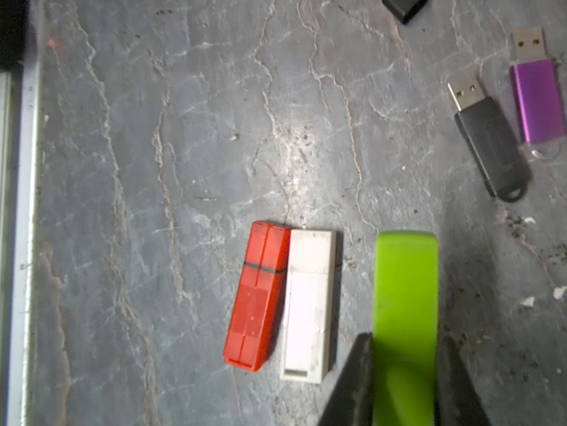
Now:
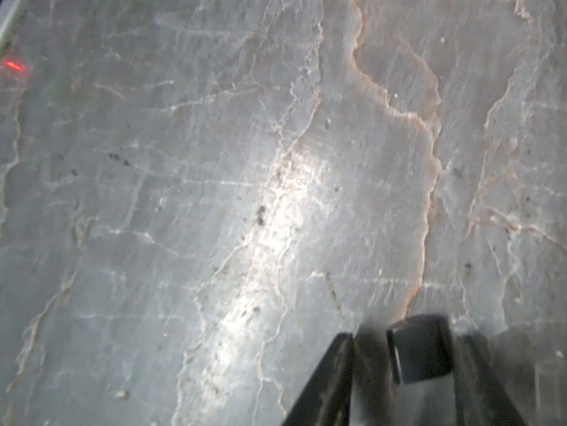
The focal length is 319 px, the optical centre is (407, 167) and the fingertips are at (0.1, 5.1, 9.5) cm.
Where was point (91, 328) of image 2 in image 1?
[195, 114]
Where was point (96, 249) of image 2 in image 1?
[175, 70]
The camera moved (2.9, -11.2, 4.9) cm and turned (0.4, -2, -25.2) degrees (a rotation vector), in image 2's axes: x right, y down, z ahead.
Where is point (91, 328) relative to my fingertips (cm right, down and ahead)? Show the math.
Match in image 1: (195, 114)
Lens distortion: small
Corrected for the turn = (195, 114) rotated by (-0.4, 2, 25.2) degrees = (252, 36)
Shift in y = 36 − 328 = -292 px
Pixels from centre = 36 − 167 = -131 px
Depth = (focal length × move down − pixels from centre × move ahead) / shift = (319 × (-11.2) − (-131) × 4.9) / (-292) = (-3572.8 − (-641.9)) / (-292) = -2930.9 / (-292) = 10.0 cm
Right of the camera ≈ -9.9 cm
Down from the camera ≈ 4.7 cm
Offset = (right, down, depth) − fingertips = (-9.9, 4.7, 10.0) − (0.1, 5.1, 9.5) = (-10.0, -0.4, 0.5) cm
Would the fingertips close on that exact spot? no
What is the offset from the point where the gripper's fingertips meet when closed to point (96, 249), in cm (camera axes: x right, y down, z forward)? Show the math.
Match in image 1: (175, 70)
Lens distortion: small
Corrected for the turn = (175, 70) rotated by (-0.4, 2, 25.2) degrees = (253, -11)
Shift in y = -11 − 249 = -260 px
Pixels from centre = -11 − 167 = -178 px
Depth = (focal length × move down − pixels from centre × move ahead) / shift = (319 × (-11.2) − (-178) × 4.9) / (-260) = (-3572.8 − (-872.2)) / (-260) = -2700.6 / (-260) = 10.4 cm
Right of the camera ≈ -10.2 cm
Down from the camera ≈ 2.5 cm
Offset = (right, down, depth) − fingertips = (-10.2, 2.5, 10.4) − (0.1, 5.1, 9.5) = (-10.3, -2.6, 0.9) cm
Would the fingertips close on that exact spot? no
